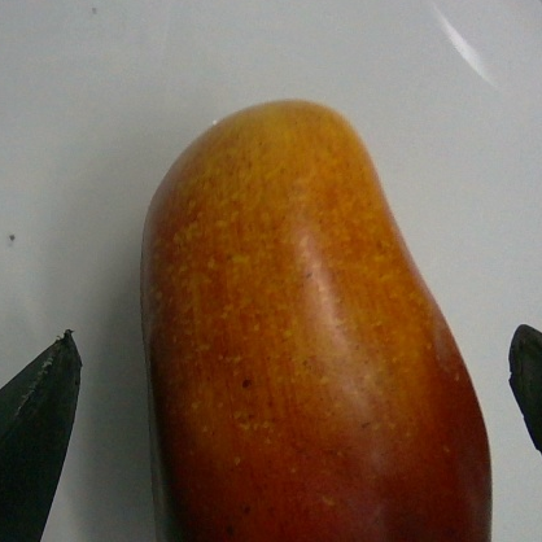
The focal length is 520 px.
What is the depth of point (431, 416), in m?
0.08
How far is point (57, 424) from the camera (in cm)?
8.8
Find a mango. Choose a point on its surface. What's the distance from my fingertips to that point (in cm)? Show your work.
Where the fingertips would meet: at (289, 361), depth ≈ 10.0 cm
Mango: at (305, 349), depth ≈ 7.7 cm
Forward = object depth - fingertip depth = 7.7 - 10.0 = -2.3 cm
Right of the fingertips ≈ 0.0 cm
Down from the fingertips ≈ -0.7 cm
Distance = sqrt(forward^2 + right^2 + down^2) = sqrt((-2.3)^2 + 0.0^2 + (-0.7)^2) = 2.4 cm
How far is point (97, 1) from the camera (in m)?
0.16
